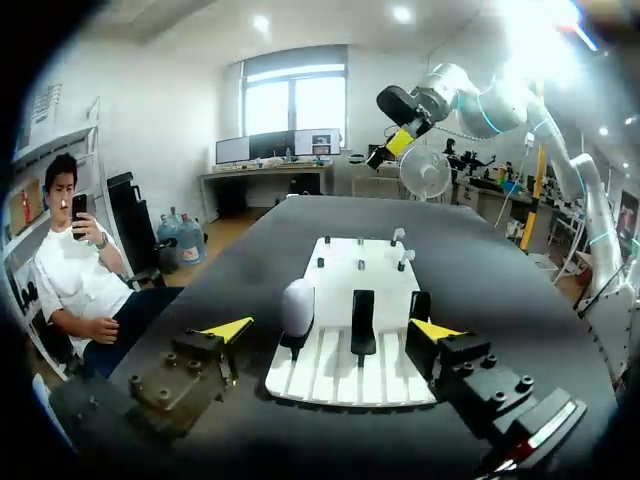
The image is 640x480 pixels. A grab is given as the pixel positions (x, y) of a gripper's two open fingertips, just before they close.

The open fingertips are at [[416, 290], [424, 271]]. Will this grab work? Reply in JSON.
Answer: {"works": false, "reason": "misses"}

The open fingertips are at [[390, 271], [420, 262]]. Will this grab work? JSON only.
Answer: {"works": true}

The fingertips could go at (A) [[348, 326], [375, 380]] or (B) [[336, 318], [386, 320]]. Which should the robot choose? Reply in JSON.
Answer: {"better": "B", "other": "finger_hits_object"}

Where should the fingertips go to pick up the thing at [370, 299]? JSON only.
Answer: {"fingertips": [[339, 333], [383, 334]]}

